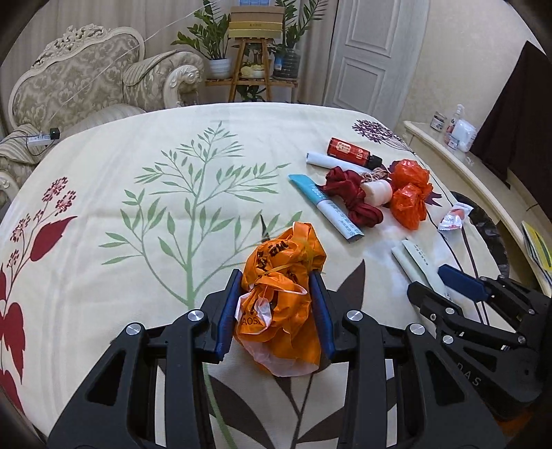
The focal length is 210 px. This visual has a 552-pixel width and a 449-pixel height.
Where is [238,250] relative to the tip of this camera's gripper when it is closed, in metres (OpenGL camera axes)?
(-0.029, 0.015, -0.025)

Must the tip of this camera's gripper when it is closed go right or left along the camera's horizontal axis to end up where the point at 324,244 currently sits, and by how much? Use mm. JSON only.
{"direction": "right", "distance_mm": 38}

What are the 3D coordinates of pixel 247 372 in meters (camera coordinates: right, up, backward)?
(-0.017, -0.086, -0.100)

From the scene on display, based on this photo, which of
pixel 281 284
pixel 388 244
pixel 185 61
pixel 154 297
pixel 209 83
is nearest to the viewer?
pixel 281 284

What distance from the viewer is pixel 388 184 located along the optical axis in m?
0.195

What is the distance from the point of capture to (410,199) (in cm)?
17.0

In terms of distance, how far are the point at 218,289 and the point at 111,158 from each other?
0.838 feet

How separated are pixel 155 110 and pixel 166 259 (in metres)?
1.000

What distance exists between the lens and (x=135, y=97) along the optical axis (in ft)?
2.668

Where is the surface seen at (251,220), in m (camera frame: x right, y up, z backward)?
(-0.021, 0.002, -0.176)

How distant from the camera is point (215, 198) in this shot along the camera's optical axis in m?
0.188

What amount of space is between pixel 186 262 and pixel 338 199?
0.147m

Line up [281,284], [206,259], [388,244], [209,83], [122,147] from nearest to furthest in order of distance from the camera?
1. [281,284]
2. [206,259]
3. [388,244]
4. [122,147]
5. [209,83]

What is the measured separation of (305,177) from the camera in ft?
0.709

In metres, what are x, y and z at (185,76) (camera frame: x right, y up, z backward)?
(-0.434, 0.697, -0.768)

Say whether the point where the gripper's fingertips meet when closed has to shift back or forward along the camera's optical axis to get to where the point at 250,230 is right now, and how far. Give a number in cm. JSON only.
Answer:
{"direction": "forward", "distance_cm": 3.8}

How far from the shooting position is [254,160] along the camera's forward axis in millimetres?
235

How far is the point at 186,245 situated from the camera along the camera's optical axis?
15.3cm

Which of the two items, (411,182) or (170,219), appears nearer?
(170,219)

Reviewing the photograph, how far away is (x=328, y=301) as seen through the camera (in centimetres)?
8.7

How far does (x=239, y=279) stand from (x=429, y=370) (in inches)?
3.75

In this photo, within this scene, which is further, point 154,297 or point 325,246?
point 325,246

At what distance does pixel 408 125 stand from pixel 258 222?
1036mm

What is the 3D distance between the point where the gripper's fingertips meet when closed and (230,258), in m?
0.040

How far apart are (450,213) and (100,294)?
358 mm

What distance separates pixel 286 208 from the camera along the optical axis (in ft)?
0.617

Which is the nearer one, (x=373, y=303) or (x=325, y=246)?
(x=373, y=303)
